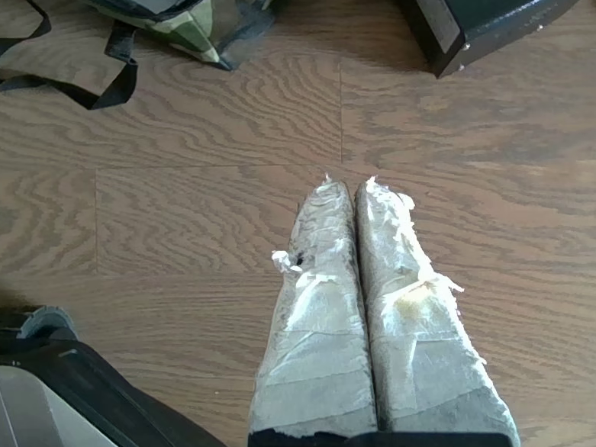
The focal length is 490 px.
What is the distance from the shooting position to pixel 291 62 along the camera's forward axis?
592 millimetres

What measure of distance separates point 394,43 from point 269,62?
0.496ft

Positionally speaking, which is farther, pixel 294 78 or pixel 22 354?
pixel 294 78

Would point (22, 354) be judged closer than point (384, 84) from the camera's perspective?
Yes

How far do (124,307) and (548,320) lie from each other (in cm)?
50.3

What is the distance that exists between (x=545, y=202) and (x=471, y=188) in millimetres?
88

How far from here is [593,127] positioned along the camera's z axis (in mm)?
567

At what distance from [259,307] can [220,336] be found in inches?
2.30

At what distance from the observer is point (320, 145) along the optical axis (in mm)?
587

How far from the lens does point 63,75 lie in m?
0.609

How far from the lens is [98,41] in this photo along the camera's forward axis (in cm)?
60.6

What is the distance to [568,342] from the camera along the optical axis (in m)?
0.564

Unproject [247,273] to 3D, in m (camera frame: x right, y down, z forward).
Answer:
(-0.060, 0.060, 0.590)

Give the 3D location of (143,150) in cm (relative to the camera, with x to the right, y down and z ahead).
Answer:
(-18.6, -8.8, 60.2)

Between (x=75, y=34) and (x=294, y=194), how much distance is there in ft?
1.090

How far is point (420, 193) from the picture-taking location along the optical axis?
1.888 ft

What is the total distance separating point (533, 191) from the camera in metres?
0.570

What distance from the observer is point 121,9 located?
0.446m

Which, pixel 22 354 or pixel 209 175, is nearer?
pixel 22 354

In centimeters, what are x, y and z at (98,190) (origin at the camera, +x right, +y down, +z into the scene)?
(-24.3, -4.0, 60.4)

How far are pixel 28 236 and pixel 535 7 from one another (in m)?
0.610
